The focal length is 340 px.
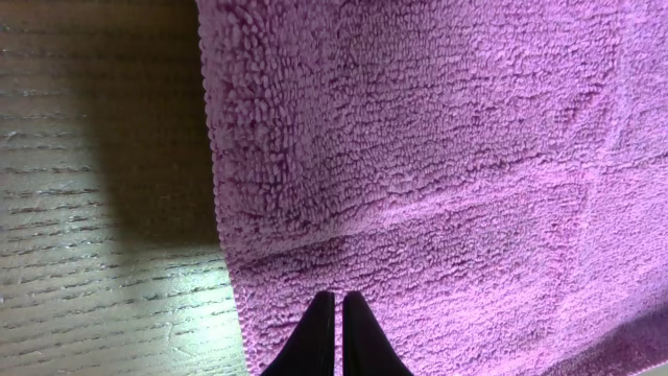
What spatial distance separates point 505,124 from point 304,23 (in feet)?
0.241

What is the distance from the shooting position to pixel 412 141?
101mm

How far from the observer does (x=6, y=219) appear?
0.248ft

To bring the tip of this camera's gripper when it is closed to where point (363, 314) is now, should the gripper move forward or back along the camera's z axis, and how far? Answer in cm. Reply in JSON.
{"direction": "back", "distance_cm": 1.8}

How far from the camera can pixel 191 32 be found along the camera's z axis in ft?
0.248

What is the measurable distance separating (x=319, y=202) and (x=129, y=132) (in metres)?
0.050

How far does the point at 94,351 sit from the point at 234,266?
0.149ft

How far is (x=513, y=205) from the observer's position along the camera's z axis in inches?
4.97

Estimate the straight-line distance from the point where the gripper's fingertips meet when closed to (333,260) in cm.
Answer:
1.5

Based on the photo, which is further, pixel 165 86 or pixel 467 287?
pixel 467 287

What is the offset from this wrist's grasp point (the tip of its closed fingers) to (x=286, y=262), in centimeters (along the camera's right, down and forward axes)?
(-1.4, -1.2, 0.3)

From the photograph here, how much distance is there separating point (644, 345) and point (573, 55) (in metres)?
0.194

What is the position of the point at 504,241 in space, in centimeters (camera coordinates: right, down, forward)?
(6.5, 2.1, 13.1)

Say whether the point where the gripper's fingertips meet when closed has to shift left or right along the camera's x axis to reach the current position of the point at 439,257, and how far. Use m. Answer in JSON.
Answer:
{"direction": "right", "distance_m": 0.038}

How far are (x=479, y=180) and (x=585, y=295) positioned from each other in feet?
0.361

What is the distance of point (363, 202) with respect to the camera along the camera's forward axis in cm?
10.1

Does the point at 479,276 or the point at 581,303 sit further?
the point at 581,303

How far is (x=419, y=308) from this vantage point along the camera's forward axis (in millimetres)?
126

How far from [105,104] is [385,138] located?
6.9 centimetres

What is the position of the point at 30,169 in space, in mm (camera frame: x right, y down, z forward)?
(-68, -4, 74)

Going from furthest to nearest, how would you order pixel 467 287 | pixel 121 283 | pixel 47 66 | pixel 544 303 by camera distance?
pixel 544 303 > pixel 467 287 > pixel 121 283 > pixel 47 66

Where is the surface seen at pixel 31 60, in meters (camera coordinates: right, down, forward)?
(-0.062, -0.026, 0.068)

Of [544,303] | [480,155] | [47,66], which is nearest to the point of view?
[47,66]

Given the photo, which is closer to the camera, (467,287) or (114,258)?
(114,258)

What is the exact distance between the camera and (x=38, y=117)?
72 mm

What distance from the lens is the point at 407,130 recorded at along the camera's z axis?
9.9 centimetres

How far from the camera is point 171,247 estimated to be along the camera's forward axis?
0.300 feet
